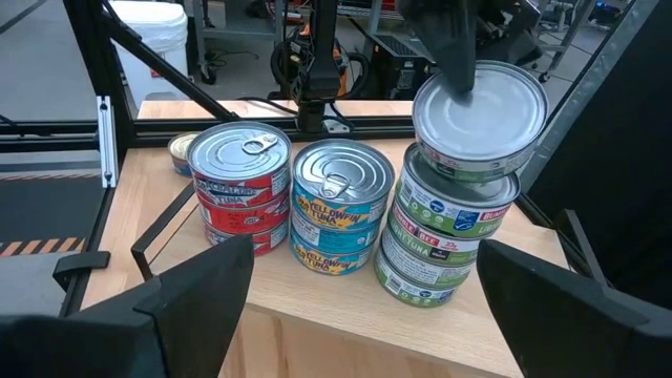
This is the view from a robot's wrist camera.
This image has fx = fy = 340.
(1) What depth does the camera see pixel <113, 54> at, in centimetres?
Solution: 52.8
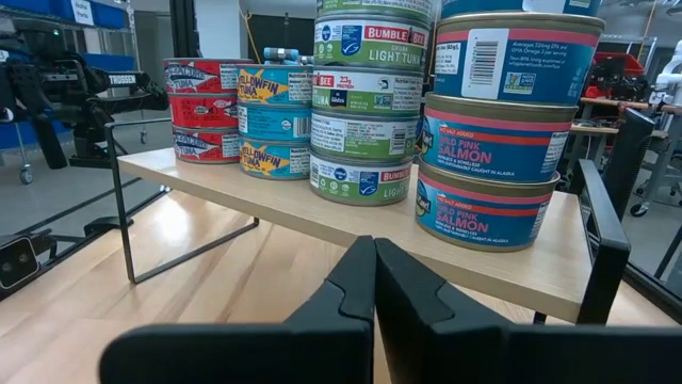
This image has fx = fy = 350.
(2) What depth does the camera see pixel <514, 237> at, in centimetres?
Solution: 19.8
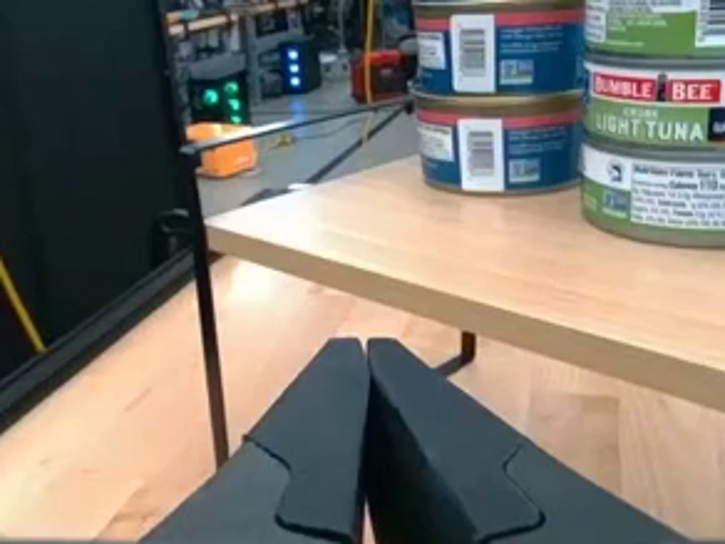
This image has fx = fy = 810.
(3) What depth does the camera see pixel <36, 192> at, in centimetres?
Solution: 177.7
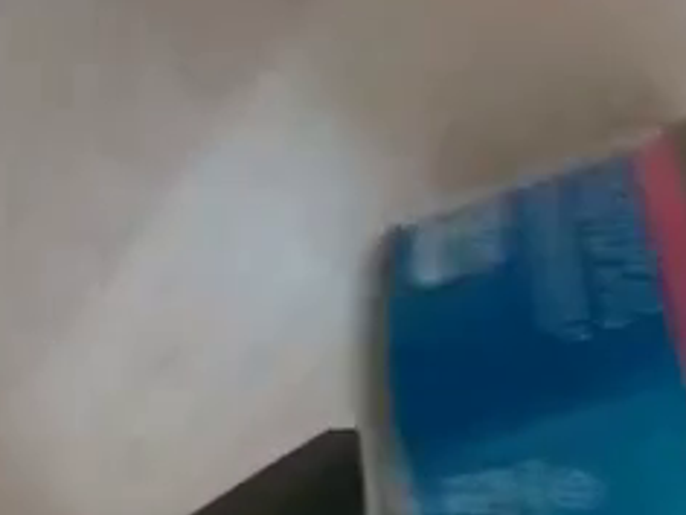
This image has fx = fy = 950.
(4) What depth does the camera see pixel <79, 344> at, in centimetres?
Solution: 16.6
